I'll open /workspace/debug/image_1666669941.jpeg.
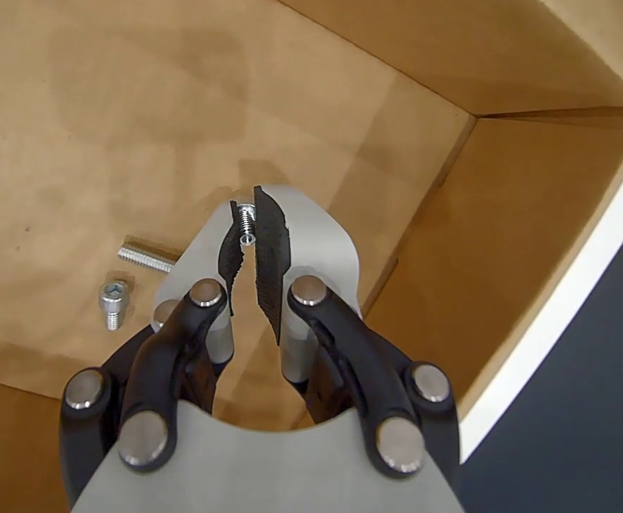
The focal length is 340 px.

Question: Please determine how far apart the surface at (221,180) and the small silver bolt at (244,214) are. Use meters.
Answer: around 0.025 meters

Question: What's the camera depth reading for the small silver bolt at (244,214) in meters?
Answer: around 0.121 meters

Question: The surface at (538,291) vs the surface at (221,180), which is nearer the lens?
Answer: the surface at (538,291)

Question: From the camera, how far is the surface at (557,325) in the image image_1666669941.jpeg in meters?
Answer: around 0.223 meters

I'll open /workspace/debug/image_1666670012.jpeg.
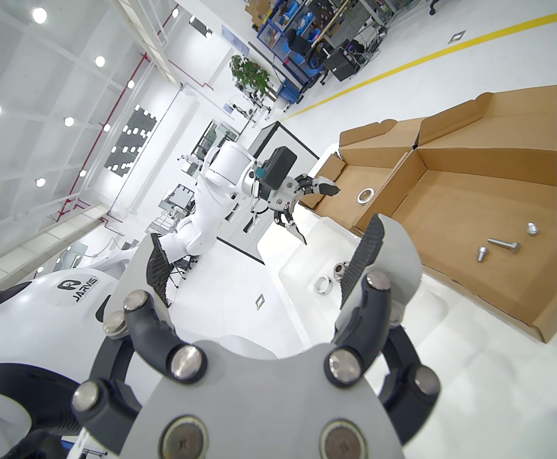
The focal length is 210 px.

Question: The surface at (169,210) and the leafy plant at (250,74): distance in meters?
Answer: around 3.997 meters

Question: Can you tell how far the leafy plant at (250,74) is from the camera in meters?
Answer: around 4.882 meters

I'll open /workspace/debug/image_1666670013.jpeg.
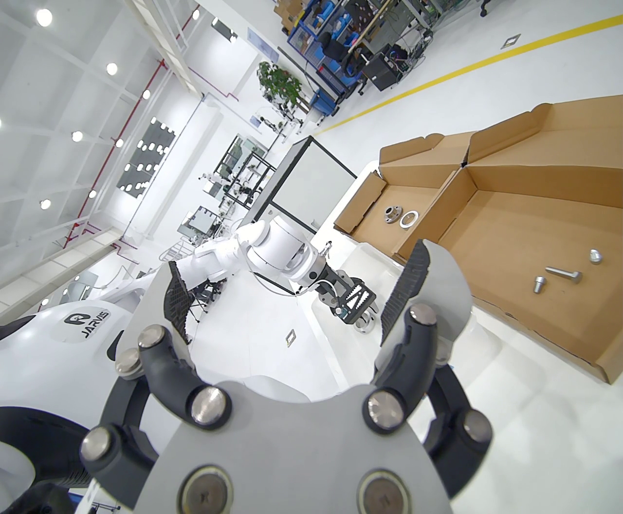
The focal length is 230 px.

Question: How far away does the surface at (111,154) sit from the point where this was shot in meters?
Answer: around 5.057 meters

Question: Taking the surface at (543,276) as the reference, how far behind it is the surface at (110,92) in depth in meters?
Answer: around 3.655 meters

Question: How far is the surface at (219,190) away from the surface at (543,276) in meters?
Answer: around 5.862 meters

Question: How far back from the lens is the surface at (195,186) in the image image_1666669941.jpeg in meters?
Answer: around 0.134 meters

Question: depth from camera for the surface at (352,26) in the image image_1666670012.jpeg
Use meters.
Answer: around 3.320 meters

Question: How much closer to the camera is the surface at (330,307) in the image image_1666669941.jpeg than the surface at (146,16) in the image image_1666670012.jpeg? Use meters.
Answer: 3.116 meters

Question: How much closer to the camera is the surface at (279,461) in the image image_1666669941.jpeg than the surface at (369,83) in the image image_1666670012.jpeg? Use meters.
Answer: 2.641 meters

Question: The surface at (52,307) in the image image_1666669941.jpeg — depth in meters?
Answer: around 0.142 meters

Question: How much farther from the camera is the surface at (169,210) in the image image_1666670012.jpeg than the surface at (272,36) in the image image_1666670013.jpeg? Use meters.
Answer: 1.542 meters

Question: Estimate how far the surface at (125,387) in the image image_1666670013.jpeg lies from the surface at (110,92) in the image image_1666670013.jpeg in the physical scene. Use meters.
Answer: around 5.860 meters

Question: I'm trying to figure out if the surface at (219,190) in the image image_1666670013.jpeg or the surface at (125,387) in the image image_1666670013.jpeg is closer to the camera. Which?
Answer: the surface at (125,387) in the image image_1666670013.jpeg

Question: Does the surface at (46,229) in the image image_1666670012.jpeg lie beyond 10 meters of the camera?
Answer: no

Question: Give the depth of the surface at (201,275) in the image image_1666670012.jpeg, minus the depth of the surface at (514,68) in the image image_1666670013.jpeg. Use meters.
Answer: 2.801 meters

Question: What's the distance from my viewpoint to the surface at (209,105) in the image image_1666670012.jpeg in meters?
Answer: around 5.303 meters

